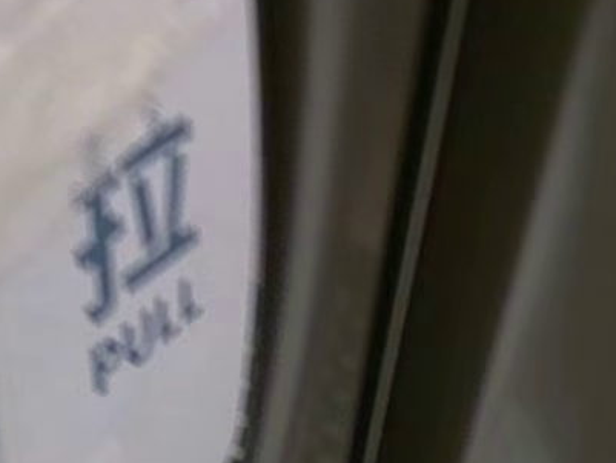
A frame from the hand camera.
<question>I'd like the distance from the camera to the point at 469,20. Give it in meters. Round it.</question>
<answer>The point at 469,20 sits about 0.22 meters away.</answer>
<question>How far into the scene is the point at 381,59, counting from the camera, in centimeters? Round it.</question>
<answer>22 centimeters.</answer>
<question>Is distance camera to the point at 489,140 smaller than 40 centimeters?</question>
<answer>yes</answer>
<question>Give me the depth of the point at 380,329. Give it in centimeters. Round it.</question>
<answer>Looks like 26 centimeters.</answer>
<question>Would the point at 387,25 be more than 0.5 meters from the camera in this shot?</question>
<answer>no</answer>
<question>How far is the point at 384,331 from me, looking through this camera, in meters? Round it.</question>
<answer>Depth: 0.26 meters.</answer>
